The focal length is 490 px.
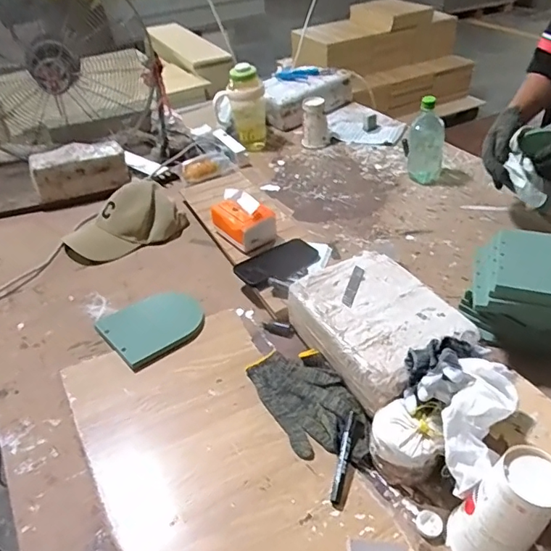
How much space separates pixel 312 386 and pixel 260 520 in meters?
0.219

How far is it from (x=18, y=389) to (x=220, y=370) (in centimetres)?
32.8

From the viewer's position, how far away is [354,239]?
1.114 meters

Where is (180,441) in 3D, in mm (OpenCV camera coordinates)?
(-139, 242, 716)

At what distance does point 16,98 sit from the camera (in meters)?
1.199

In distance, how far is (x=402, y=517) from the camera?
2.060 ft

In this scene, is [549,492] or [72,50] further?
[72,50]

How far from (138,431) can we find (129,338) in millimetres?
191

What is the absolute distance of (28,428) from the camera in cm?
73.3

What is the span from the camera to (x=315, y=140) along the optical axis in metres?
1.471

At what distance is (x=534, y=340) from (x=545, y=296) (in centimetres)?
16.6

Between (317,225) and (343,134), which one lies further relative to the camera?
(343,134)

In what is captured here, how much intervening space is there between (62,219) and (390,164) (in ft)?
2.849

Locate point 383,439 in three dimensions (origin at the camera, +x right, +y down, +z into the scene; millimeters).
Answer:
(139, 210, 631)

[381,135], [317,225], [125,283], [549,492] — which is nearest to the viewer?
[549,492]

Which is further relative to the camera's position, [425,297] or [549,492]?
[425,297]

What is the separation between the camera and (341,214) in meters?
1.204

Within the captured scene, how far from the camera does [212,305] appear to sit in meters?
0.992

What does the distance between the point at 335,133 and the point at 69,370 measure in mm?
1074

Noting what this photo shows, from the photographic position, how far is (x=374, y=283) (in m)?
0.834

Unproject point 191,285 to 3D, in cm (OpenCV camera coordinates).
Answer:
(-17.6, 2.0, 102.5)

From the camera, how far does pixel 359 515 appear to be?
627 millimetres

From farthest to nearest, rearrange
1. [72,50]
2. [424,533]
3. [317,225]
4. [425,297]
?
[72,50], [317,225], [425,297], [424,533]
